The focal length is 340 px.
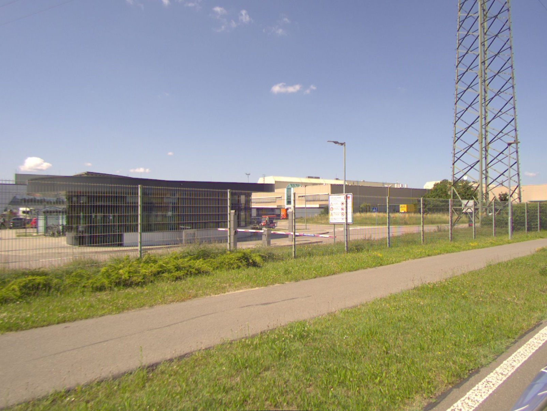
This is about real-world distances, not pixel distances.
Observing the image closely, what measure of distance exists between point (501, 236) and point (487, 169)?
54.3 ft

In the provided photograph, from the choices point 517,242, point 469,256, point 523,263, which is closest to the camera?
point 523,263

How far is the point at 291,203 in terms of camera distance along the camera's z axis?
35.4 ft

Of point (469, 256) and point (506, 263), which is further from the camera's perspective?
point (469, 256)

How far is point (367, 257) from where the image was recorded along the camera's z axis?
33.0 ft

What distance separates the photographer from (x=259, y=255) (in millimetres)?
10131

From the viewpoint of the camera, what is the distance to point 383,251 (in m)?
12.2

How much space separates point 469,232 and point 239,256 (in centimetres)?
1600

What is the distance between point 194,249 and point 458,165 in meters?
29.2

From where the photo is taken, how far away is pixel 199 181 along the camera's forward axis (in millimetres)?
25633

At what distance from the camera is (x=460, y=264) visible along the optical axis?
9.14 metres

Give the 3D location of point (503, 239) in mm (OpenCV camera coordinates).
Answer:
(11164, 1596, 16329)

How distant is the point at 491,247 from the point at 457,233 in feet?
22.1

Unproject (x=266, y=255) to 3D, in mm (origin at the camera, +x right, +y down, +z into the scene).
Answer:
(-208, 1463, 10353)

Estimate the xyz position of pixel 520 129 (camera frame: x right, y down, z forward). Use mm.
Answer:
(20628, -6118, 27952)

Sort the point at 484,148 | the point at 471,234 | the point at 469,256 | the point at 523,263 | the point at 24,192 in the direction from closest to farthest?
the point at 24,192 < the point at 523,263 < the point at 469,256 < the point at 471,234 < the point at 484,148

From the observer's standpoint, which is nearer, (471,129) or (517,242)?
(517,242)

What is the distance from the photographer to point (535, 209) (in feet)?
83.0

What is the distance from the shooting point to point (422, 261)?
9.80 meters

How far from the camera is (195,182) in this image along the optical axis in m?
25.3

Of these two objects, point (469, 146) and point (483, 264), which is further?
point (469, 146)

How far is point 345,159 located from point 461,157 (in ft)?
57.7

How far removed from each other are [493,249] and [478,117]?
19.6 m
